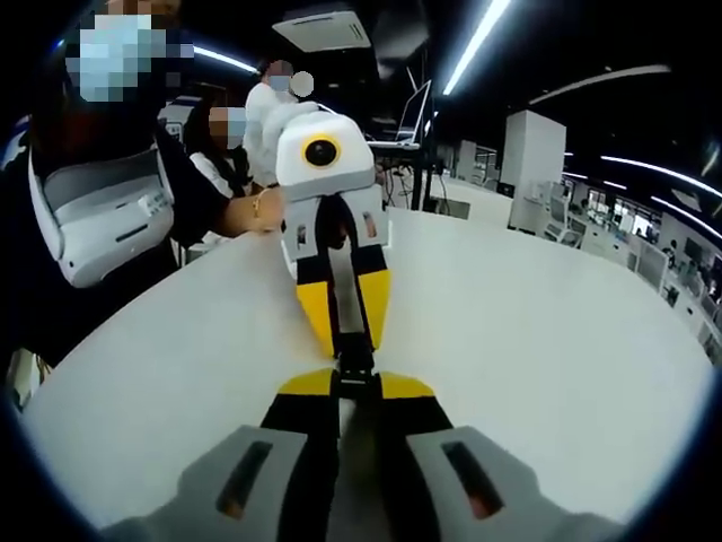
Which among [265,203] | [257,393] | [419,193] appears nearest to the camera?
[257,393]

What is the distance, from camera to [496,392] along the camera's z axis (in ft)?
0.40

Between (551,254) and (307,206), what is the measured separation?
1.733 ft

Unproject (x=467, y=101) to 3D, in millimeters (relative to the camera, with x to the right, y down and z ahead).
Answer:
(2206, -3493, 3660)

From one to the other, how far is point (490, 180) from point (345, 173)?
18.366ft

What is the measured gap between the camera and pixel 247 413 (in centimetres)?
9.9

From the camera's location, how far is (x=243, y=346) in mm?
144

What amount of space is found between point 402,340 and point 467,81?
191.25 inches

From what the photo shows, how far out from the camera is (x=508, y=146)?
3.47m

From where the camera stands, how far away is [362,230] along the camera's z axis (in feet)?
0.55

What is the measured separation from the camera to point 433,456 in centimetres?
5.0

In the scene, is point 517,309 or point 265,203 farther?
point 265,203

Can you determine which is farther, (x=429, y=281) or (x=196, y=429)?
(x=429, y=281)

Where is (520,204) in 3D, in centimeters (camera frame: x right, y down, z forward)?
(271.9, -109.0, 329.1)

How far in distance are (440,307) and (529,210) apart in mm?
4264

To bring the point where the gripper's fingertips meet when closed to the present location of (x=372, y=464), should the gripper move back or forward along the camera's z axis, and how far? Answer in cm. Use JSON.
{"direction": "back", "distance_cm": 4.5}

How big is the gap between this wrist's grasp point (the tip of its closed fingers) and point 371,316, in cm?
3.5

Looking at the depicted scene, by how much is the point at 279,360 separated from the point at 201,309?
95 millimetres

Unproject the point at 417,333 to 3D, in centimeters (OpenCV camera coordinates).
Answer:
(4.3, 5.0, 17.5)

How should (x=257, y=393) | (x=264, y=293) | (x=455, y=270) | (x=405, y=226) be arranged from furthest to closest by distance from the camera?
(x=405, y=226)
(x=455, y=270)
(x=264, y=293)
(x=257, y=393)

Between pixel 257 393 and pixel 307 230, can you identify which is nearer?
pixel 257 393

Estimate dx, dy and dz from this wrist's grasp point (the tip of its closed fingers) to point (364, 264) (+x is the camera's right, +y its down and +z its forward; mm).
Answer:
(-9, -58, 34)

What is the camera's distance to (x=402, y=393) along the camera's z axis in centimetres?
9.2

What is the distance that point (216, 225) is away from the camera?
14.66 inches

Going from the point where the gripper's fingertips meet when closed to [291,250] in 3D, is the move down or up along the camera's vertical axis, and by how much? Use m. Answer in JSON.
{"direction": "up", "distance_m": 0.069}

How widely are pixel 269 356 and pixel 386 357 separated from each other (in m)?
0.08

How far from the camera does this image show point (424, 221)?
502mm
